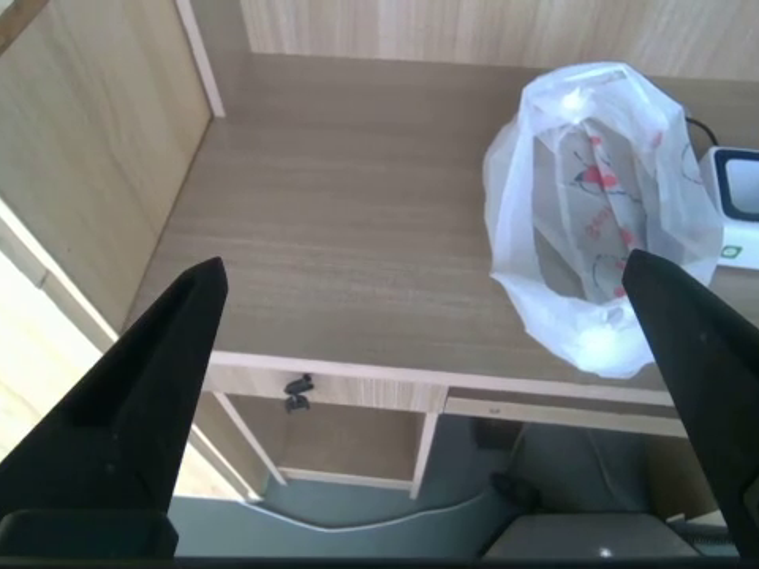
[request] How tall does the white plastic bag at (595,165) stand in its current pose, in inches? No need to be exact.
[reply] 4
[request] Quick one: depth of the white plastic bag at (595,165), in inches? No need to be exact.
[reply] 24
